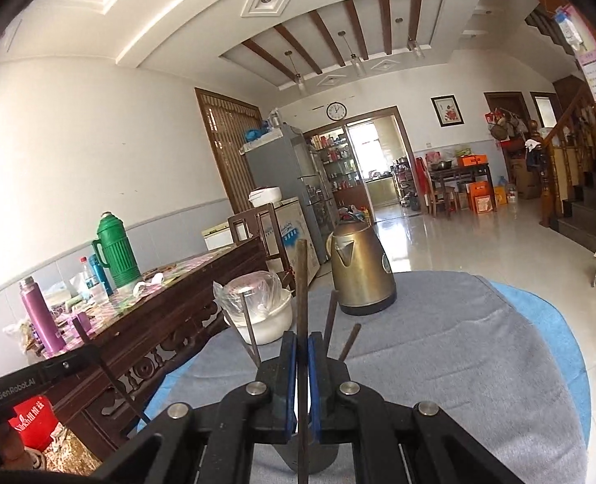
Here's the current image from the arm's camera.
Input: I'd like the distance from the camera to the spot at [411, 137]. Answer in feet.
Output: ~12.9ft
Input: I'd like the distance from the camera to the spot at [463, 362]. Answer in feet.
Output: ~1.0ft
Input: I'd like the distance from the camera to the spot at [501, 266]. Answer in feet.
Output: ~5.2ft
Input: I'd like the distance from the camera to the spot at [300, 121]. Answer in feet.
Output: ~14.8ft
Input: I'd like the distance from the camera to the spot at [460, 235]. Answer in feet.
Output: ~8.5ft
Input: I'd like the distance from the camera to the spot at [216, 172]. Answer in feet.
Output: ~8.5ft
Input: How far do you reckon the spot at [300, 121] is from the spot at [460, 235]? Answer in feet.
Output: ~11.4ft
